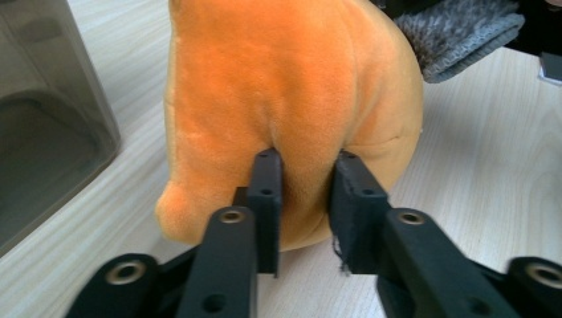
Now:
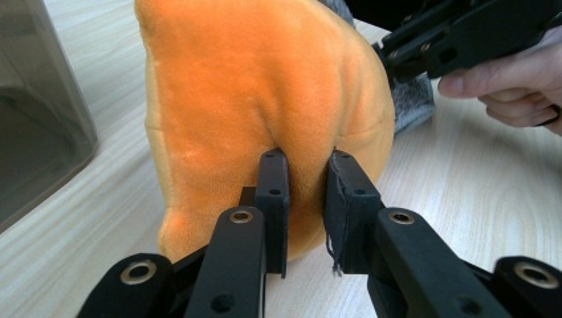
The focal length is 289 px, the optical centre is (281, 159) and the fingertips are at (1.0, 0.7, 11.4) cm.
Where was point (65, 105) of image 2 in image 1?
[89, 104]
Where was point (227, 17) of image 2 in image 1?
[250, 5]
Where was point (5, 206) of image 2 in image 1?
[37, 203]
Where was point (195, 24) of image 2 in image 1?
[218, 7]
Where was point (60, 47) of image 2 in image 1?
[84, 47]
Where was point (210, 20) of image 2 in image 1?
[233, 5]
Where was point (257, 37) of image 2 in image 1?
[276, 32]
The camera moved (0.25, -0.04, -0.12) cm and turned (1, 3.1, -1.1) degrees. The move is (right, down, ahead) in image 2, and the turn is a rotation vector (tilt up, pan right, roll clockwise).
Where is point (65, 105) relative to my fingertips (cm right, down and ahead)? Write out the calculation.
Match in image 1: (89, 104)
Lens distortion: small
Corrected for the turn = (89, 104) rotated by (-1, -3.1, 1.1) degrees = (67, 103)
Parallax in x = 67 - 65 = 2 px, too small to triangulate
Depth by eye ≈ 15.8 cm
Right of the camera = (x - centre x) × depth / focal length = (65 - 281) × 15.8 / 289 = -11.8 cm
Down from the camera = (y - centre y) × depth / focal length = (105 - 159) × 15.8 / 289 = -3.0 cm
Offset = (right, down, depth) - fingertips = (-11.8, -3.0, 15.8) - (1.0, 0.7, 11.4) = (-12.8, -3.7, 4.4) cm
Between the fingers? no
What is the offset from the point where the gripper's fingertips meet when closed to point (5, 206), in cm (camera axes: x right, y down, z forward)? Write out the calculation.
Match in image 1: (37, 203)
Lens distortion: small
Corrected for the turn = (37, 203) rotated by (-1, -3.1, 1.1) degrees = (7, 205)
Parallax in x = 7 - 5 = 2 px, too small to triangulate
Depth by eye ≈ 16.0 cm
Right of the camera = (x - centre x) × depth / focal length = (5 - 281) × 16.0 / 289 = -15.3 cm
Down from the camera = (y - centre y) × depth / focal length = (206 - 159) × 16.0 / 289 = 2.6 cm
Offset = (right, down, depth) - fingertips = (-15.3, 2.6, 16.0) - (1.0, 0.7, 11.4) = (-16.3, 1.9, 4.6) cm
Between the fingers? no
